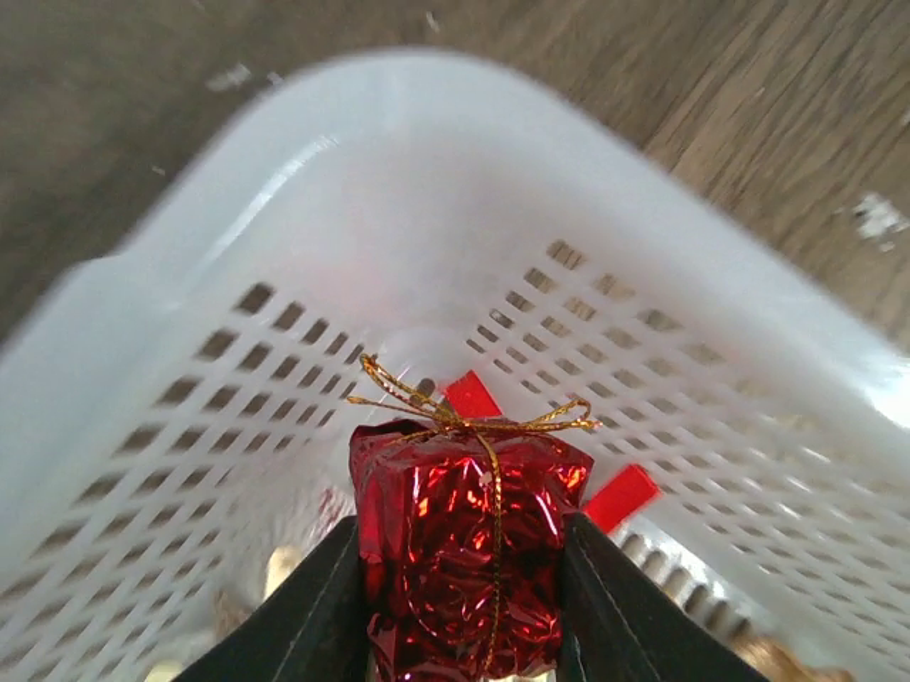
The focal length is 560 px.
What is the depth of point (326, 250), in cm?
9.6
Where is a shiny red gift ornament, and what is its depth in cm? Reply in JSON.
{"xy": [465, 500], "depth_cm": 8.0}
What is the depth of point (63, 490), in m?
0.085
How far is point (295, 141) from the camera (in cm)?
8.2
